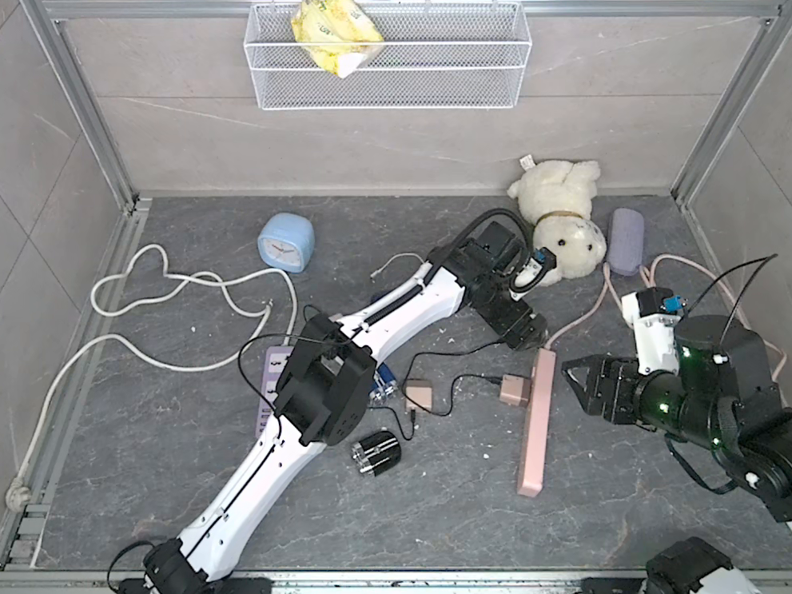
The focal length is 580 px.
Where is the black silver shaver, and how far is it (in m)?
(379, 452), 0.855 m
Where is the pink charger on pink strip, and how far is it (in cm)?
(511, 393), 92.6 cm
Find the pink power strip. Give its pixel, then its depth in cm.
(543, 416), 88.5 cm
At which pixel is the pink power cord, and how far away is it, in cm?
(673, 257), 110.5 cm
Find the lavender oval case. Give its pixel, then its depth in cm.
(626, 223), 115.0 cm
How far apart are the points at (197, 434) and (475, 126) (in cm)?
74.2
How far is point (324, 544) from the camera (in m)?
0.808
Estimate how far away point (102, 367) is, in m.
0.986
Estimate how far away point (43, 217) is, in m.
0.977
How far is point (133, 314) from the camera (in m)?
1.052
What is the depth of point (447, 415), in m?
0.911
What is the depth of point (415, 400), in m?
0.915
